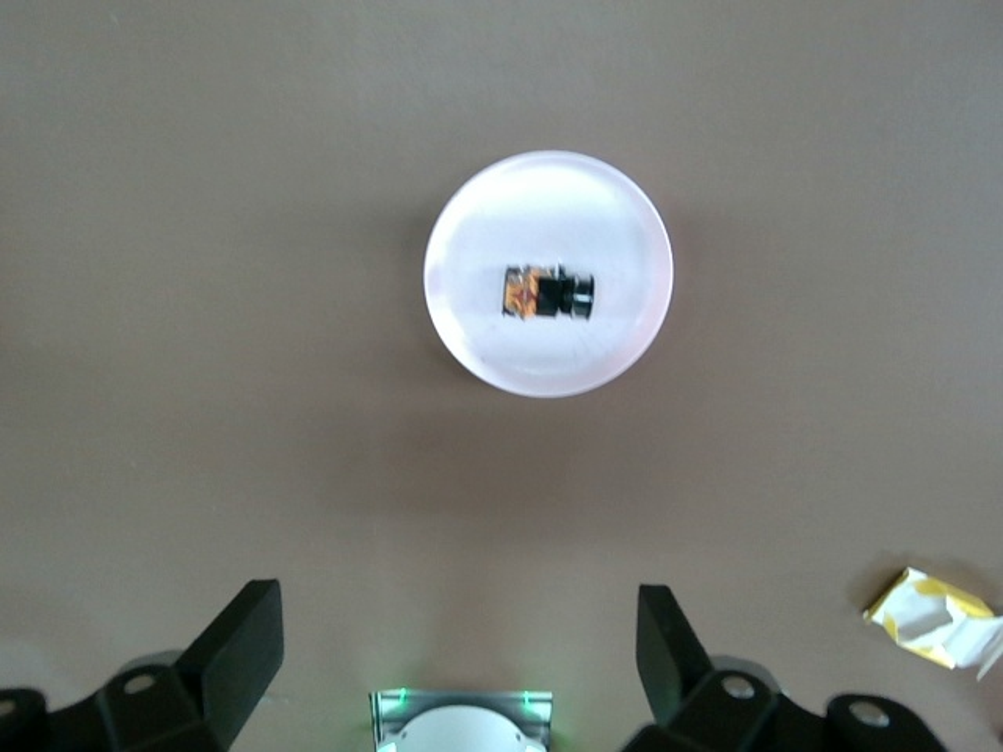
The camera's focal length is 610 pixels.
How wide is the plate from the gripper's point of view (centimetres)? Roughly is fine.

18

